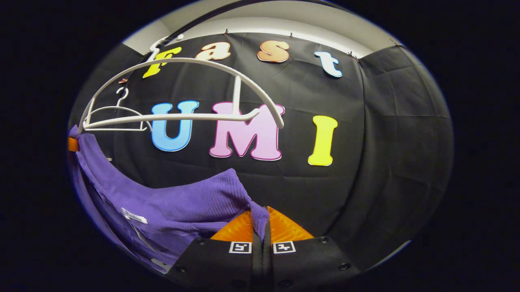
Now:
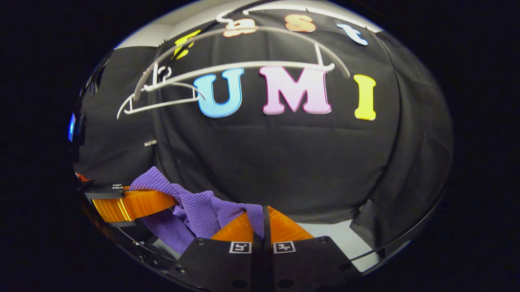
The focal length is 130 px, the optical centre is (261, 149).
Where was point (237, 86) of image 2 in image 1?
[188, 122]
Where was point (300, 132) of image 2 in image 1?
[245, 177]
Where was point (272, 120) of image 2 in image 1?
[218, 163]
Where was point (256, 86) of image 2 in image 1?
[208, 124]
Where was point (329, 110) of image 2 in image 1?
[278, 157]
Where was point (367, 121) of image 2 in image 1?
[322, 166]
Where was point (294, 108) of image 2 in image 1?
[241, 153]
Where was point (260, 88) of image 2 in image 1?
[210, 126]
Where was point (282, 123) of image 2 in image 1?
[226, 167]
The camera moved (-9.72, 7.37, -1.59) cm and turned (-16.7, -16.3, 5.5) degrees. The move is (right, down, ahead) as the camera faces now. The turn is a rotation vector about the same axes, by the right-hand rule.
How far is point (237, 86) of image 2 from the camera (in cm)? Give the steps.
Same point in image 1: (188, 122)
Lens distortion: too large to triangulate
Depth by eye ≈ 61.3 cm
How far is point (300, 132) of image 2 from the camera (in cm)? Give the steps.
Same point in image 1: (245, 177)
Lens distortion: too large to triangulate
Depth by eye ≈ 65.3 cm
